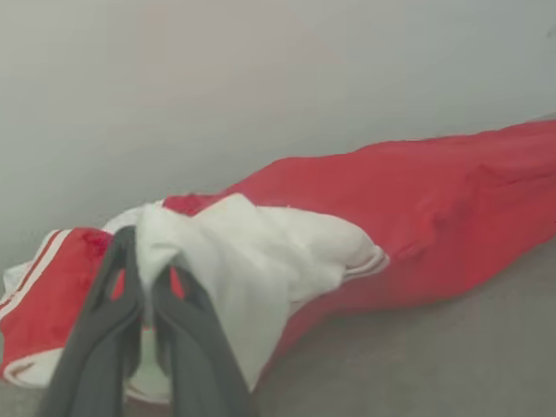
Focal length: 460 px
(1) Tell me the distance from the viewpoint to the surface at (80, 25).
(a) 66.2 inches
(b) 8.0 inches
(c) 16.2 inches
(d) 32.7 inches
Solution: c
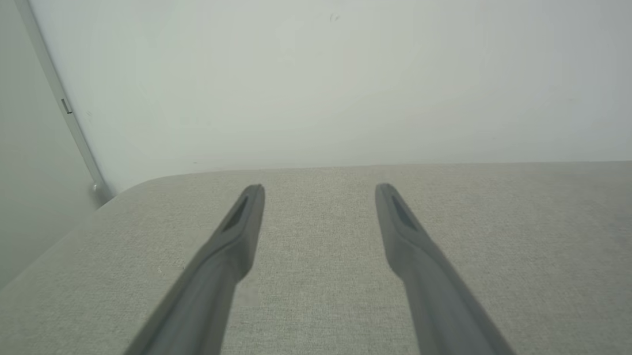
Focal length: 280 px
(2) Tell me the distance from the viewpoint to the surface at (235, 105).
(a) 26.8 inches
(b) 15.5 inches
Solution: a
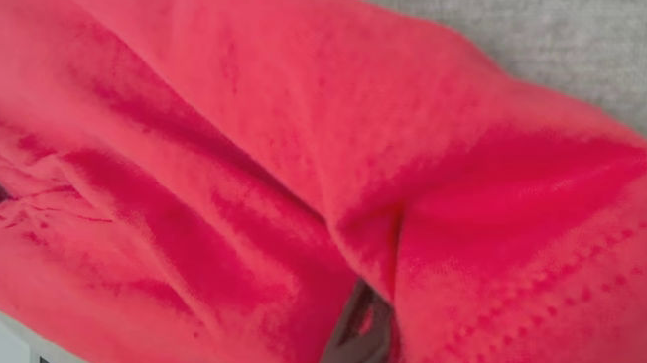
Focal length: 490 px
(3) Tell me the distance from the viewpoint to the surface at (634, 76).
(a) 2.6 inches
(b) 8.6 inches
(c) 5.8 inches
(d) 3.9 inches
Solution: a
